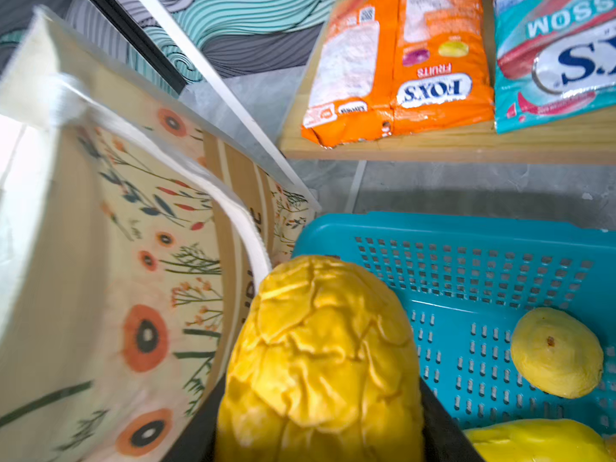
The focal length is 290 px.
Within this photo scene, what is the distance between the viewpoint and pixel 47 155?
134 mm

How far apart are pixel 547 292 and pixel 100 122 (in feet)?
1.04

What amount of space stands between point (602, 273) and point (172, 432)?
27.8 cm

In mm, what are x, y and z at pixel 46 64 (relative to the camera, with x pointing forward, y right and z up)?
(172, -154, 92)

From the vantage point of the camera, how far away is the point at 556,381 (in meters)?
0.20

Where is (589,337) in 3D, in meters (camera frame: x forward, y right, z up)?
(0.194, 0.195, -0.069)

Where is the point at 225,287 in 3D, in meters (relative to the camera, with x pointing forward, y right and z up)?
(0.220, -0.061, -0.039)

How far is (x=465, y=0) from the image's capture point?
0.591 feet

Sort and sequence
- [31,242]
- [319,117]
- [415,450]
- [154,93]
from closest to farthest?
[415,450] → [31,242] → [319,117] → [154,93]

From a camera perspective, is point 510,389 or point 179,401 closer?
point 179,401

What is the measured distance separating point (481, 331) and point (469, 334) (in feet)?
0.03

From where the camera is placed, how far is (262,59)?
62.4cm

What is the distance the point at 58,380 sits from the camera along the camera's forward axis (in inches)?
4.44

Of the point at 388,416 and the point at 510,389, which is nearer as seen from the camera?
the point at 388,416

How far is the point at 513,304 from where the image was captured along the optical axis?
0.803 ft

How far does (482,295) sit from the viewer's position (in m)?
0.25

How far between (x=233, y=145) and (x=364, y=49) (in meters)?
0.17

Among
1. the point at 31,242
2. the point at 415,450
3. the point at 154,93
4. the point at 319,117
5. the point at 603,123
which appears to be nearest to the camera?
the point at 415,450

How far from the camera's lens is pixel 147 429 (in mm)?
153

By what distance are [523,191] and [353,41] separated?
23.1 cm

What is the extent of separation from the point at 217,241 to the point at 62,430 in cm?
13.2

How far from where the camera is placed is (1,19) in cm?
51.4
